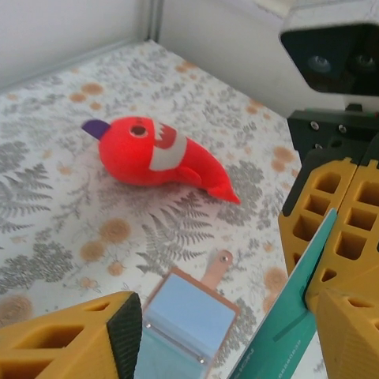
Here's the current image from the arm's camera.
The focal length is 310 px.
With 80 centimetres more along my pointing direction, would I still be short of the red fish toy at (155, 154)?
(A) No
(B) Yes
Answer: (A)
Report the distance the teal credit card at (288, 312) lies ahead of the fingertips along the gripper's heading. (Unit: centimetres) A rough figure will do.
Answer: 2 centimetres.
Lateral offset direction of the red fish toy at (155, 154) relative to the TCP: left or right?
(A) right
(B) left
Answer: (B)
